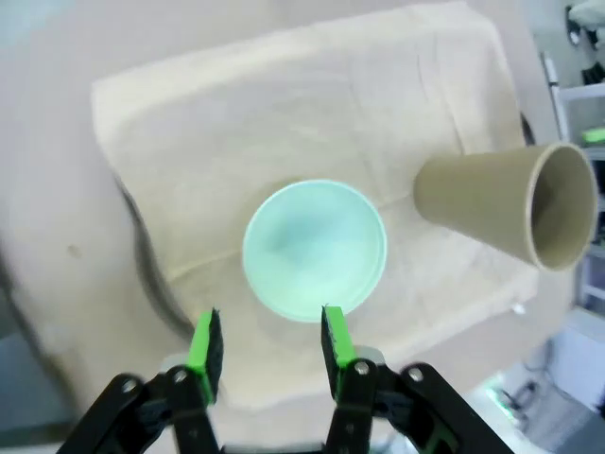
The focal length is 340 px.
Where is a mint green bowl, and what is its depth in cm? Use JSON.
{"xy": [314, 250], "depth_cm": 27.9}
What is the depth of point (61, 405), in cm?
30.2
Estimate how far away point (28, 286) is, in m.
0.28
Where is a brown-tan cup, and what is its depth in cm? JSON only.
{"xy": [501, 214], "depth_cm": 19.0}
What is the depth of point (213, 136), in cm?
27.0
